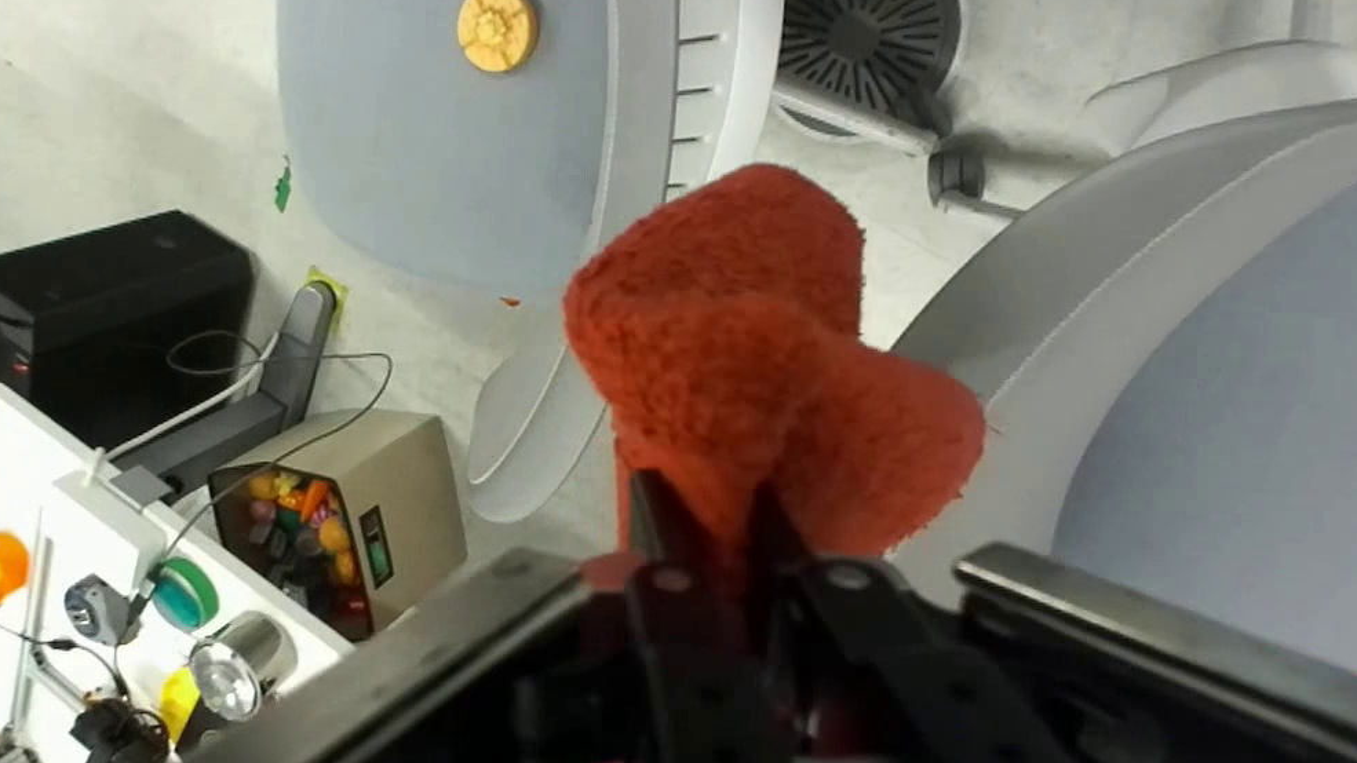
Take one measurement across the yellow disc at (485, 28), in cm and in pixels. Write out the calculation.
Real span ≈ 7.8 cm
Opposite edges: (456, 28), (539, 28)
Apparent span = 539 - 456 = 83 px
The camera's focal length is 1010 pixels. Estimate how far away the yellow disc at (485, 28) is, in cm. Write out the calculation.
Distance = focal length · real span / apparent span = 1010 · 7.8 / 83 = 94.9 cm
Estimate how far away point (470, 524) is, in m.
1.767
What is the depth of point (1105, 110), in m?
0.690
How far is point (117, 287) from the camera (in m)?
1.536
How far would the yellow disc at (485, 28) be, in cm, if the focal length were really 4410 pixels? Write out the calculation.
Distance = focal length · real span / apparent span = 4410 · 7.8 / 83 = 414.4 cm
